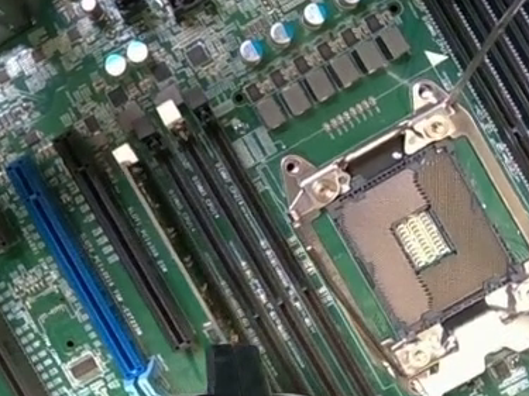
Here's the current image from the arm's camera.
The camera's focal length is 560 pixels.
Question: Is the open CPU socket's width under 5 cm? Format: JSON
Answer: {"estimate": false}

